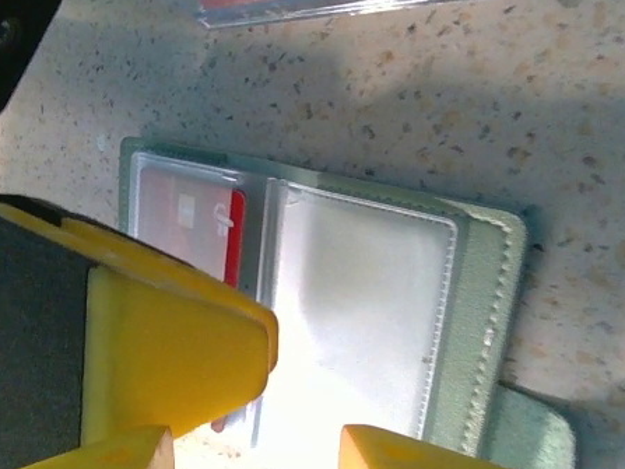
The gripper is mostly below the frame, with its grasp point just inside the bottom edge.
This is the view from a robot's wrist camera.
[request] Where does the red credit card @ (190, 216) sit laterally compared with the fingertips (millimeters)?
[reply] 21 mm to the left
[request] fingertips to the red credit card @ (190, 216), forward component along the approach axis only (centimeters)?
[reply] 10.4 cm
